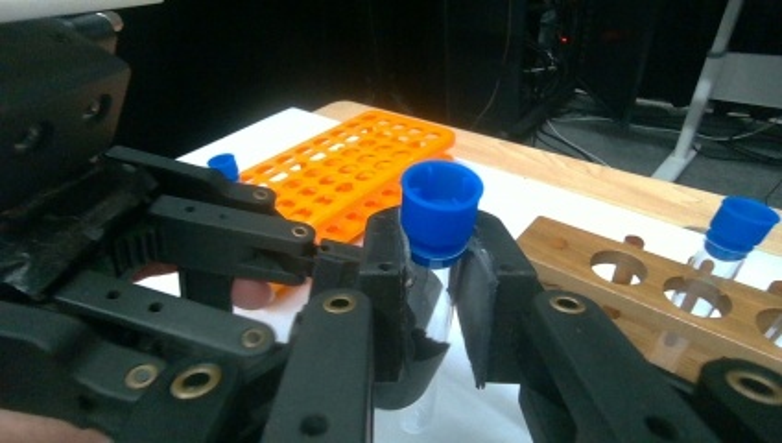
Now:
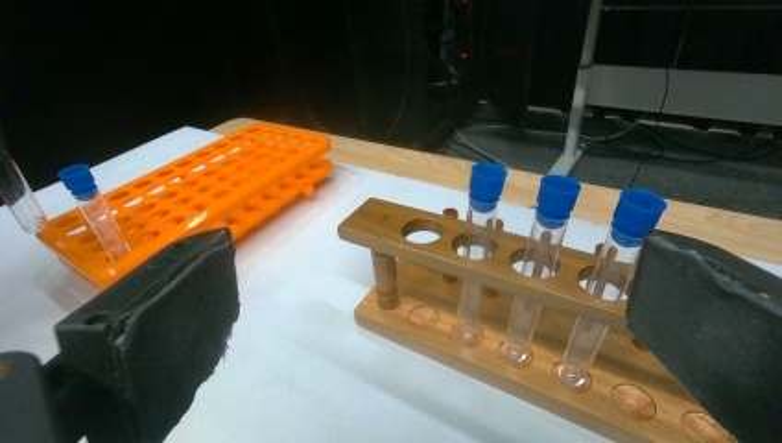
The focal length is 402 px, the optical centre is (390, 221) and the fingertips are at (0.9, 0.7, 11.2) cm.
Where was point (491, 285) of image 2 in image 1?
[728, 354]
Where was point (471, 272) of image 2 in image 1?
[699, 332]
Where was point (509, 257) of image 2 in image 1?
[755, 320]
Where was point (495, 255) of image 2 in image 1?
[731, 314]
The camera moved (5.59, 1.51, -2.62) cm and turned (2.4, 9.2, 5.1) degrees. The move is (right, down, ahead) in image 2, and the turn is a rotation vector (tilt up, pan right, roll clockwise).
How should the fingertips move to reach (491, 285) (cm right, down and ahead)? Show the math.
Same point in image 1: (728, 354)
Lens distortion: small
With the camera's turn undone = (728, 354) rotated by (-2.4, -9.2, -5.1) degrees = (643, 332)
Shift in x = 643 - 491 = 152 px
Pixels from centre = 643 - 390 = 253 px
Depth = (focal length × move right - pixels from centre × move ahead) / shift = (402 × 5.59 - 253 × (-2.62)) / 152 = (2247.18 - (-662.86)) / 152 = 2910.04 / 152 = 19.1 cm
Right of the camera = (x - centre x) × depth / focal length = (491 - 390) × 19.1 / 402 = 4.8 cm
Down from the camera = (y - centre y) × depth / focal length = (285 - 221) × 19.1 / 402 = 3.0 cm
Offset = (right, down, depth) - fingertips = (4.8, 3.0, 19.1) - (0.9, 0.7, 11.2) = (3.9, 2.3, 7.9) cm
If I closed now, would that point be between the fingertips? no
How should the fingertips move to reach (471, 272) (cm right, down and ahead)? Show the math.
Same point in image 1: (699, 332)
Lens distortion: small
With the camera's turn undone = (699, 332) rotated by (-2.4, -9.2, -5.1) degrees = (618, 315)
Shift in x = 618 - 471 = 147 px
Pixels from centre = 618 - 390 = 228 px
Depth = (focal length × move right - pixels from centre × move ahead) / shift = (402 × 5.59 - 228 × (-2.62)) / 147 = (2247.18 - (-597.36)) / 147 = 2844.54 / 147 = 19.4 cm
Right of the camera = (x - centre x) × depth / focal length = (471 - 390) × 19.4 / 402 = 3.9 cm
Down from the camera = (y - centre y) × depth / focal length = (272 - 221) × 19.4 / 402 = 2.5 cm
Offset = (right, down, depth) - fingertips = (3.9, 2.5, 19.4) - (0.9, 0.7, 11.2) = (3.0, 1.8, 8.2) cm
If I closed now, would that point be between the fingertips? no
